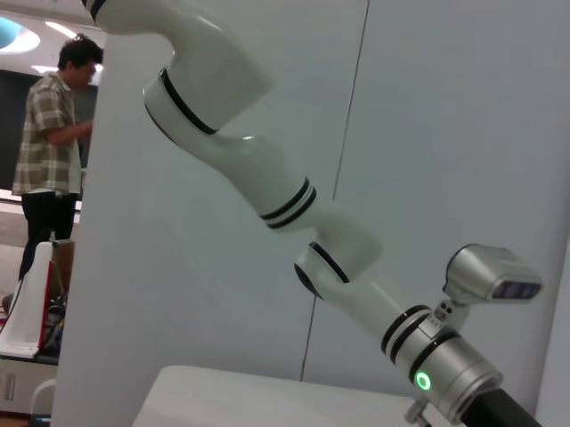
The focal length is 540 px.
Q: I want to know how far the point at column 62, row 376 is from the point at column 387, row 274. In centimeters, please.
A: 52.1
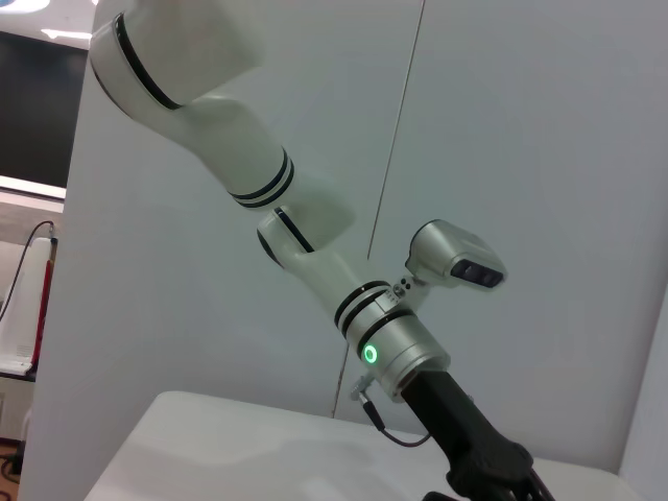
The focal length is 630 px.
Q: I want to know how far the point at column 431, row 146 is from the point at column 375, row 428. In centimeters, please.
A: 35.4
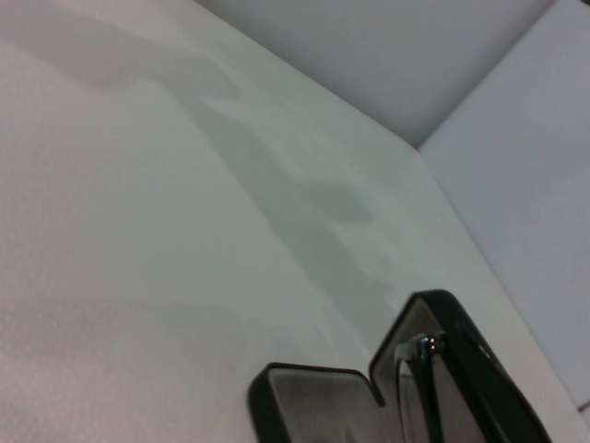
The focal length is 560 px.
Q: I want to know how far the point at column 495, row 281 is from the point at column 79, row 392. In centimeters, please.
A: 39.3
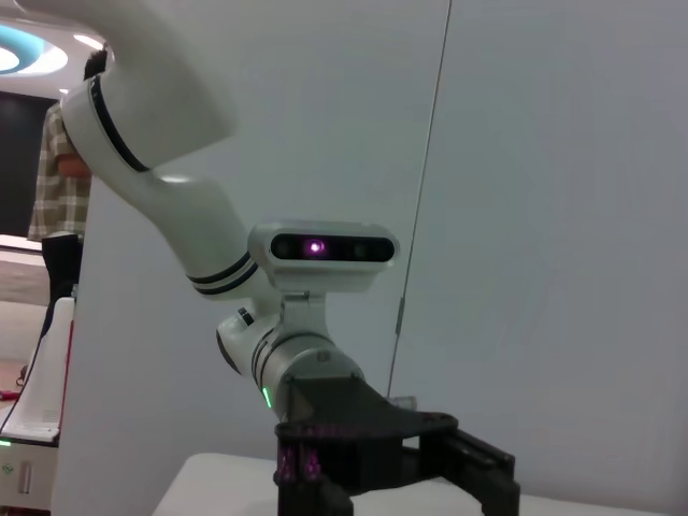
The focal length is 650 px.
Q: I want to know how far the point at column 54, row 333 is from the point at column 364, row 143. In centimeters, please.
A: 159.7
